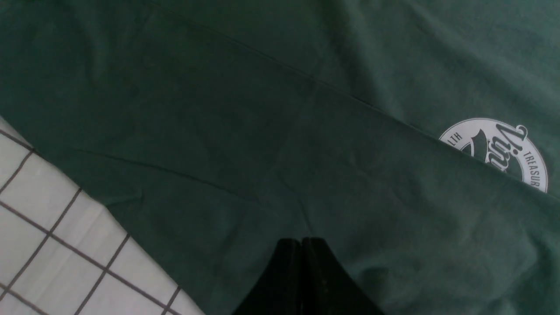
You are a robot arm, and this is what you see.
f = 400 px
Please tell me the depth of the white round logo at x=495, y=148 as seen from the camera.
29.1 centimeters.

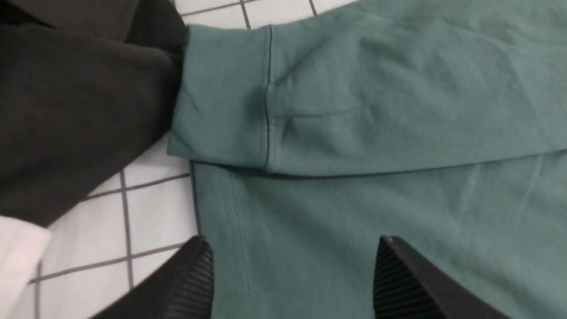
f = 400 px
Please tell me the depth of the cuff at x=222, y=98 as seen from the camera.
24.7 centimeters.

